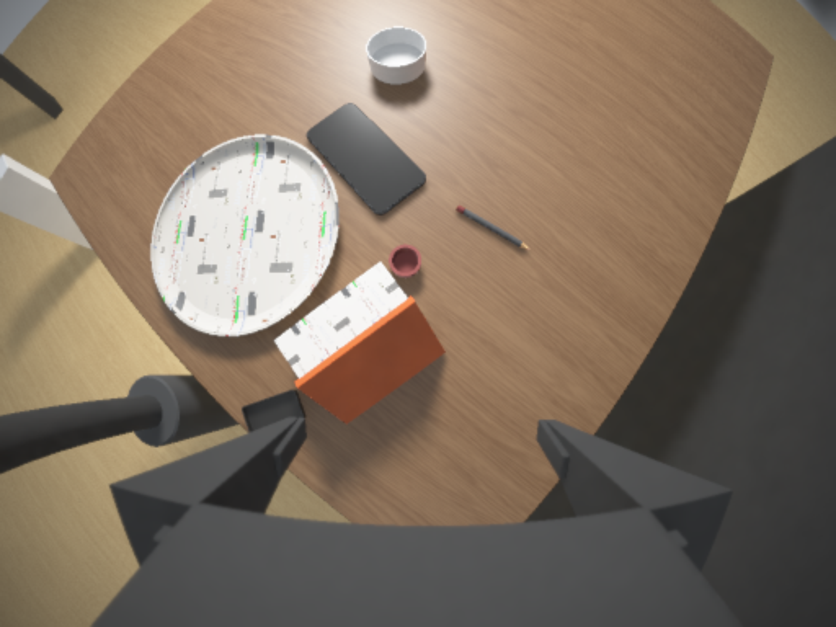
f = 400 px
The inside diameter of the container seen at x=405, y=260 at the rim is 28 mm.
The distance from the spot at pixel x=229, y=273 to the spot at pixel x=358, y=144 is 221 mm.
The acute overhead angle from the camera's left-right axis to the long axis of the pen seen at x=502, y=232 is 31 degrees.
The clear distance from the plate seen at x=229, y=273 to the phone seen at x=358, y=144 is 13 mm.
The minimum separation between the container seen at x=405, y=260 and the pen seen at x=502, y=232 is 68 mm.
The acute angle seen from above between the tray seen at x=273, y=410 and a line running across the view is 20 degrees.
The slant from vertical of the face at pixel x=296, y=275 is 88 degrees.
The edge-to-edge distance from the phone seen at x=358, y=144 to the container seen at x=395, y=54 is 55 mm.
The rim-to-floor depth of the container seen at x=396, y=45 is 32 mm.
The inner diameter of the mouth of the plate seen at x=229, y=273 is 250 mm.
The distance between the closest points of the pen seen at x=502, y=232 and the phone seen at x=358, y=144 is 48 mm.
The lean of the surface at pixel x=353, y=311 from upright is 90 degrees.
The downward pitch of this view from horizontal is 82 degrees.
